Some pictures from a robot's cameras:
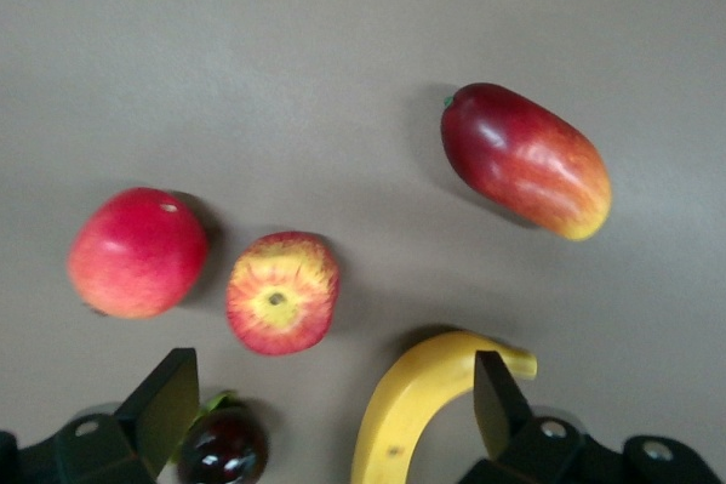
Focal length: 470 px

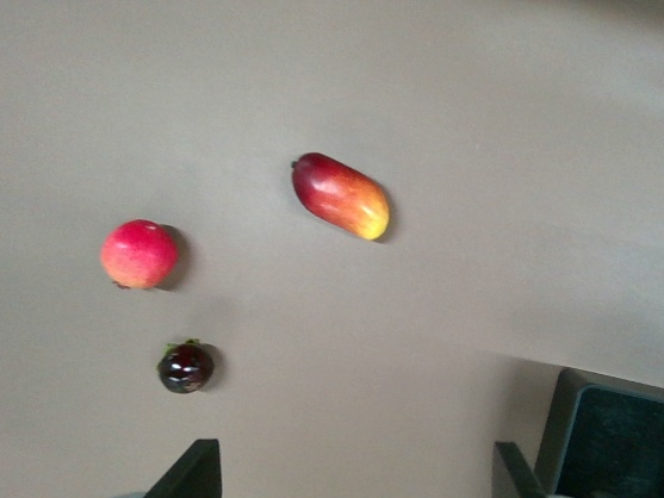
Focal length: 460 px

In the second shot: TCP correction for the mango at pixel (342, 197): Left by 35 millimetres, up by 132 millimetres
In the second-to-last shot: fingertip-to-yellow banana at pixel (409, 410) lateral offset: Right by 39 millimetres
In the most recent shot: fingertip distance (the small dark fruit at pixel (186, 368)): 431 millimetres
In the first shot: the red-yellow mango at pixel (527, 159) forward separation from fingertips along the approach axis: 111 millimetres
